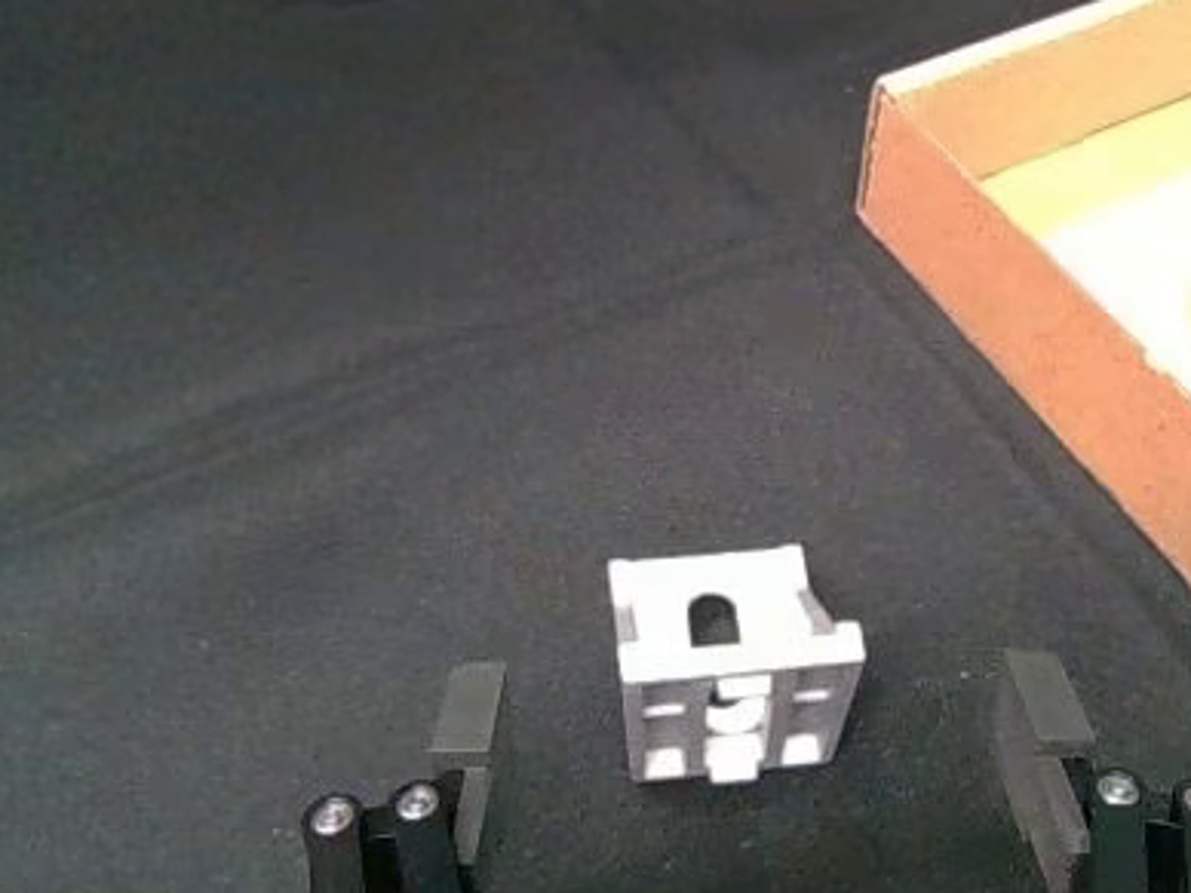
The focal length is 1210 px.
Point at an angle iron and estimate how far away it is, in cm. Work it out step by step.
Position in the image: (735, 664)
Edges: (619, 676), (867, 654)
Size in pixels = √((867 − 619)² + (676 − 654)²) = 249 px
Actual size ≈ 3.5 cm
Depth = focal length × actual size ÷ size in pixels = 1210 × 3.5 ÷ 249 = 17.0 cm
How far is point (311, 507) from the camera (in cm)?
23.5
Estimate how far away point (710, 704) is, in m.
0.176
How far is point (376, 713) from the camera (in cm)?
20.8
